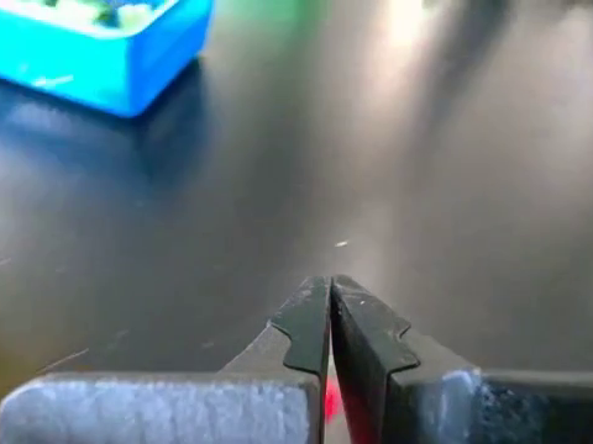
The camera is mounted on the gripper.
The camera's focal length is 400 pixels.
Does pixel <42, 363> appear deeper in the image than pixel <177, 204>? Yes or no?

No

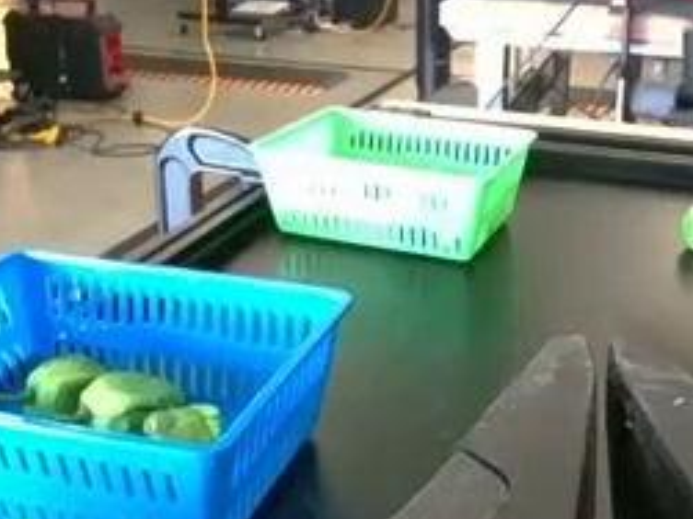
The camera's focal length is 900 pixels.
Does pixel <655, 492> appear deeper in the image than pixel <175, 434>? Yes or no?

No

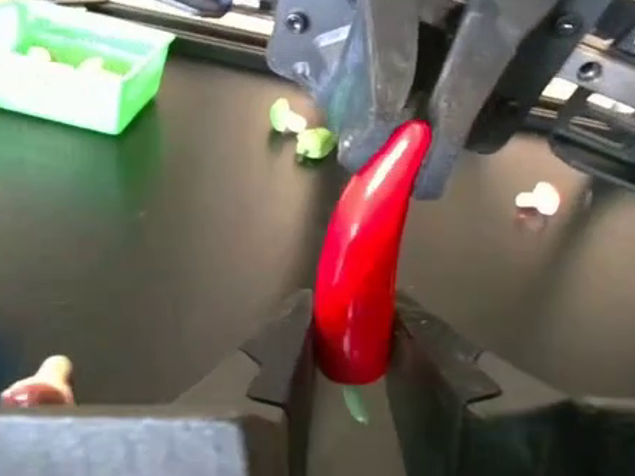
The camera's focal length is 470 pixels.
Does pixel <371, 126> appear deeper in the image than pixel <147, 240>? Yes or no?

No

